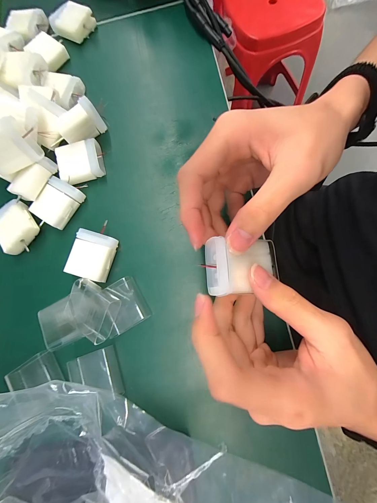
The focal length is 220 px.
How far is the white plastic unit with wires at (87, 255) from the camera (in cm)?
22.9
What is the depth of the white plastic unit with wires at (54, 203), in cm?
24.6
